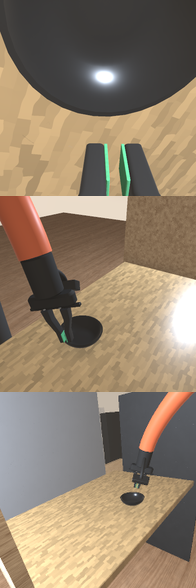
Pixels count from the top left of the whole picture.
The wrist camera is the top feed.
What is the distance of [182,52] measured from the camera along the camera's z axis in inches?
4.85

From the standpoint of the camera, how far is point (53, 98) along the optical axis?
0.336ft

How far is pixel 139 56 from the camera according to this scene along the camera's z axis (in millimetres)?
131

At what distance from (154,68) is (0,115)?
0.102m

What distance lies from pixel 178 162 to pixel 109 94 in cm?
14.9

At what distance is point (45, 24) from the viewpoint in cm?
10.5

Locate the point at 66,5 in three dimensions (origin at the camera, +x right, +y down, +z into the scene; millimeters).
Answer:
(-16, -46, 107)

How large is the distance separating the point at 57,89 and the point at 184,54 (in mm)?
74

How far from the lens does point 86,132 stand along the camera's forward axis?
16.7cm

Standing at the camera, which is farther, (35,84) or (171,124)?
(171,124)

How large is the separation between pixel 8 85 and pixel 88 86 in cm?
4.8

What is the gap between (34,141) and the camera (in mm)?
158

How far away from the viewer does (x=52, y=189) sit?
198 millimetres

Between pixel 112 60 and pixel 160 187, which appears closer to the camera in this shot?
pixel 112 60

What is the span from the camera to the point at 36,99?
138 mm

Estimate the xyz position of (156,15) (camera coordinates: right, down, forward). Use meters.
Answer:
(0.034, -0.047, 0.123)

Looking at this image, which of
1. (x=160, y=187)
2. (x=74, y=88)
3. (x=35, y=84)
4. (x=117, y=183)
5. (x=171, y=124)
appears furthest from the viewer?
(x=160, y=187)
